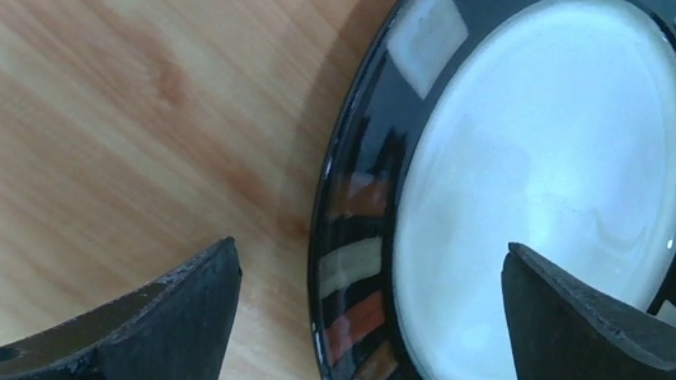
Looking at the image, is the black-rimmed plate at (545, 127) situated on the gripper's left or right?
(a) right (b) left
(a) right
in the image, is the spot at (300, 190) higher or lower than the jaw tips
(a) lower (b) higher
(b) higher
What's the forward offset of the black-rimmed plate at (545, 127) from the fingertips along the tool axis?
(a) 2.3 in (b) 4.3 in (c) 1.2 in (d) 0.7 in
(a) 2.3 in
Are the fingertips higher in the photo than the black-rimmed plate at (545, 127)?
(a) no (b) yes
(a) no
